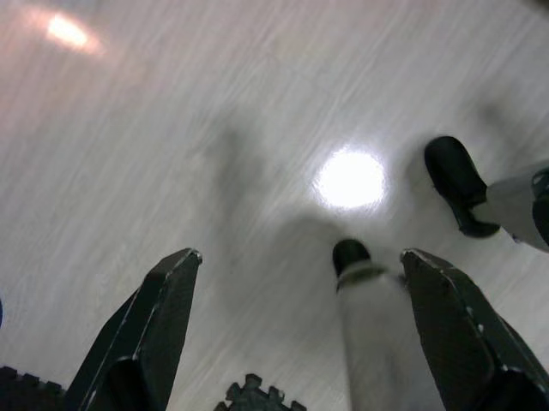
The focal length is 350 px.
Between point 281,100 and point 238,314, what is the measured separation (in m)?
0.399

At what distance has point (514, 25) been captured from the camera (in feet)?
1.850

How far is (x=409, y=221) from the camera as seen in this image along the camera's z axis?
0.611m

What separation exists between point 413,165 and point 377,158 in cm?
6.2

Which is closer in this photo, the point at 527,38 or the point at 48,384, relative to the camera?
the point at 527,38

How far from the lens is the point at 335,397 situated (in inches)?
25.24

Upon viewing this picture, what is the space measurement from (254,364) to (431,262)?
63.5cm

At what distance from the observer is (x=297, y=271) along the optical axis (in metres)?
0.639

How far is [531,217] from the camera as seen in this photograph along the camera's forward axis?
374 mm

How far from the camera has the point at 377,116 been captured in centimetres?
60.1

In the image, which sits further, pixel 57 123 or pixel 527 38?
pixel 57 123

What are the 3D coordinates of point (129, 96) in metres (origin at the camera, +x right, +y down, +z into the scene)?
(-0.277, -0.205, 0.654)

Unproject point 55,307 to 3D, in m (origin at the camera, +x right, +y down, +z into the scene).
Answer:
(-0.445, 0.204, 0.697)

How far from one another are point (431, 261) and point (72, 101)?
753 millimetres

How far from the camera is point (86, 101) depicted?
66.6cm

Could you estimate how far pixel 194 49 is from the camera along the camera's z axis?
0.632 meters

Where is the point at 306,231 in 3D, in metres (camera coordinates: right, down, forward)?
(0.050, 0.047, 0.632)

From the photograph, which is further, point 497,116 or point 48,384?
point 48,384

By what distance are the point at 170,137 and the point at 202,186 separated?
0.109 metres

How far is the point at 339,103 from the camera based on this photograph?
607 millimetres

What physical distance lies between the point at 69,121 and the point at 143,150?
0.162 meters
